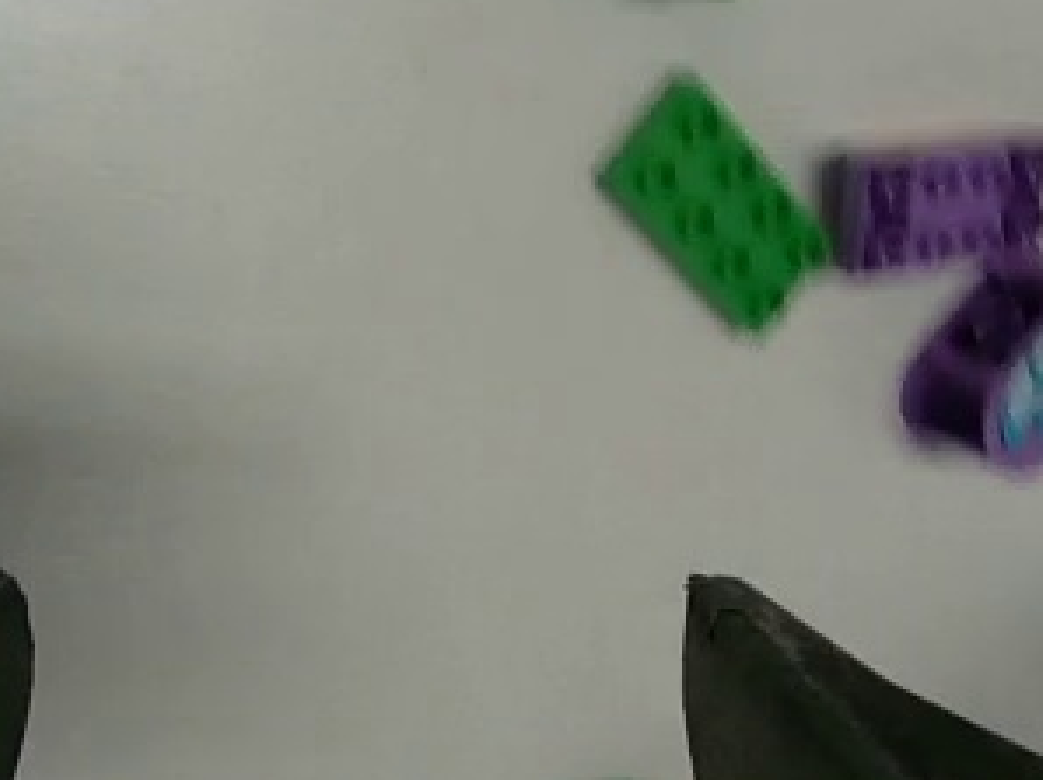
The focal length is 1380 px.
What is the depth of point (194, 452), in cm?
30.1
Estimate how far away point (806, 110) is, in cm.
34.7
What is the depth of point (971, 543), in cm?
42.6
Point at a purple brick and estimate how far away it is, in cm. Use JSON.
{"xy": [911, 208], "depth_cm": 34.7}
